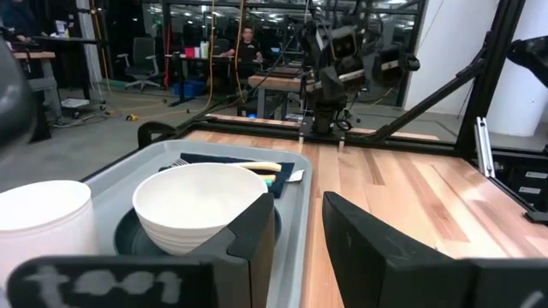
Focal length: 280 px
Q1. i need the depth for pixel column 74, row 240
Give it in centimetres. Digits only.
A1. 25.4

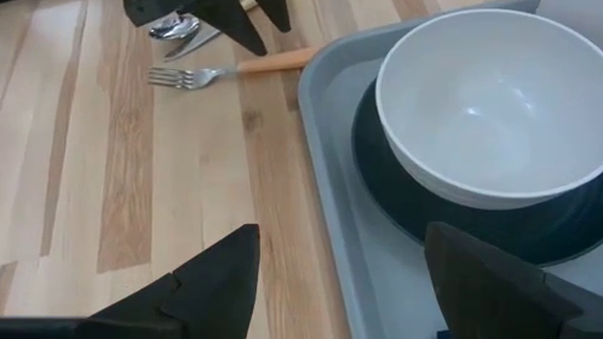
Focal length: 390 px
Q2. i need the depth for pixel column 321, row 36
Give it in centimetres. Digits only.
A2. 40.3

